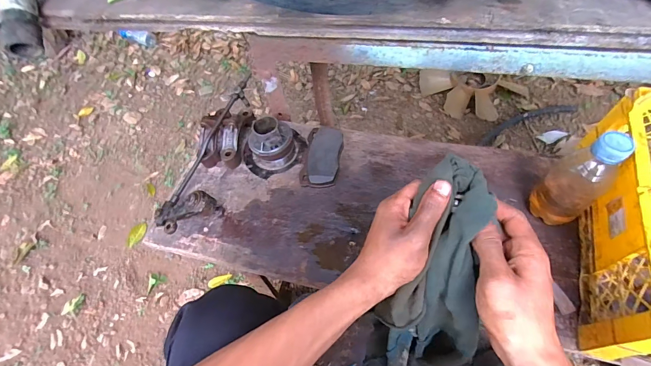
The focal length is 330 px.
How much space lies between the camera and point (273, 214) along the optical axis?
20.54 inches

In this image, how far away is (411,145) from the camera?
1.871 ft

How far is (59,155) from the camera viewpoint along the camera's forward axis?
1.119 metres

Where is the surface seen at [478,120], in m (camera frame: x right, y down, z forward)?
(0.505, -0.205, 1.075)

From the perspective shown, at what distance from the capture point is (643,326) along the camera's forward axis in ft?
1.006

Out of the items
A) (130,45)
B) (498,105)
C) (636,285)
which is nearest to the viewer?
(636,285)

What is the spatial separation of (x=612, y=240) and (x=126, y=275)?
1.061m

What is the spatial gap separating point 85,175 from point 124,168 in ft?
0.408

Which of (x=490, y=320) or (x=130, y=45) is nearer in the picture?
(x=490, y=320)

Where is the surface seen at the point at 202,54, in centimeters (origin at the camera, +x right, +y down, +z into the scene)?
(-49.8, -51.8, 131.5)

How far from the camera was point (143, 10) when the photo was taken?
490 mm

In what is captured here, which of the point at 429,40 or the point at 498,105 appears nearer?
the point at 429,40

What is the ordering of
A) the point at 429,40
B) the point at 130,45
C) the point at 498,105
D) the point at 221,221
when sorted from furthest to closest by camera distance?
the point at 130,45
the point at 498,105
the point at 221,221
the point at 429,40

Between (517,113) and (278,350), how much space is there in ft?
3.595

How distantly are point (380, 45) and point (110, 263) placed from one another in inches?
37.15

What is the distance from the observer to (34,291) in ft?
2.935

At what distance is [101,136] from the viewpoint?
115.7 cm

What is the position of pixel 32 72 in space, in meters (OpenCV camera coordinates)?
(-1.135, -0.429, 1.260)

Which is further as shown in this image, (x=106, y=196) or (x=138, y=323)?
(x=106, y=196)

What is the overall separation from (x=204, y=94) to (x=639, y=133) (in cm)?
123.5

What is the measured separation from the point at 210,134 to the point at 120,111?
87.6cm

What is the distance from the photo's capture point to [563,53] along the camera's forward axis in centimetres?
41.8

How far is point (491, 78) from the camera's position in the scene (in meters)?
1.117
